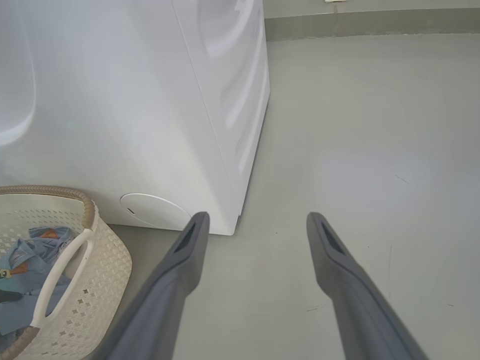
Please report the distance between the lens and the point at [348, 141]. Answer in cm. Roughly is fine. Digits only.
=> 49
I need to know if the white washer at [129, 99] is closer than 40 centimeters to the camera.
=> Yes.
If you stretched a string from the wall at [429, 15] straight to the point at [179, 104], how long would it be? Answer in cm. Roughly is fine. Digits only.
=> 86
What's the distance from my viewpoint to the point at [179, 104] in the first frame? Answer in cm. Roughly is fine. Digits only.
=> 21
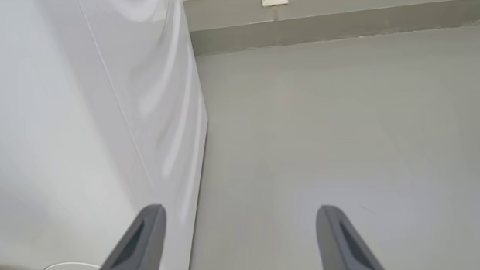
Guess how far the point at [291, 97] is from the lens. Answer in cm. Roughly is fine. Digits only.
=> 84
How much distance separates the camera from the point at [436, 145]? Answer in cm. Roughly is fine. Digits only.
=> 66
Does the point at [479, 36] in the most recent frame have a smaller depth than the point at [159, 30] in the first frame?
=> No.
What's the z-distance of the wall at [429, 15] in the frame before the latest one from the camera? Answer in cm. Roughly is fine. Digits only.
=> 67
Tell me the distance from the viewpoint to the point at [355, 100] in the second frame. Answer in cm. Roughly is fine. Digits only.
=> 80
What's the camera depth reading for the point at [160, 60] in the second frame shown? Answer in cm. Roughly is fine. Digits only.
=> 46
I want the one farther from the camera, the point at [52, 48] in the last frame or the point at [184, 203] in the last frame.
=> point at [184, 203] in the last frame
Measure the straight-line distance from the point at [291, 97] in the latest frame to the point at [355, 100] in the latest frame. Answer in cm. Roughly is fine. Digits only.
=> 13
